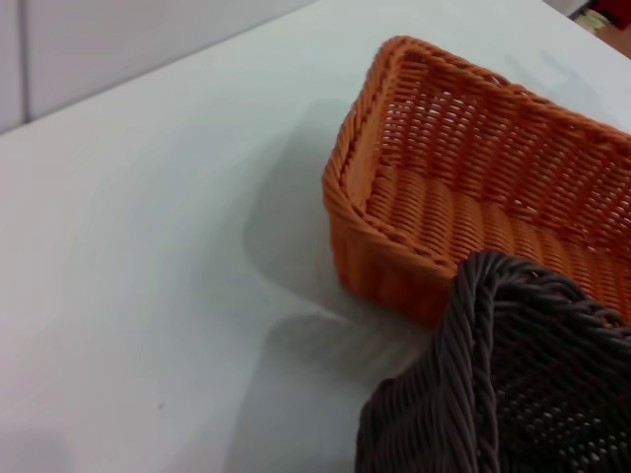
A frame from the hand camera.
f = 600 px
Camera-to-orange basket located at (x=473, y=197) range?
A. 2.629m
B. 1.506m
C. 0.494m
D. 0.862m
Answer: C. 0.494m
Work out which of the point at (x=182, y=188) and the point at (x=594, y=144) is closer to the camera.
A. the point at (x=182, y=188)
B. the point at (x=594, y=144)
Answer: A. the point at (x=182, y=188)
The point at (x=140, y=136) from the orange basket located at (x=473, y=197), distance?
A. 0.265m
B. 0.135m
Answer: A. 0.265m
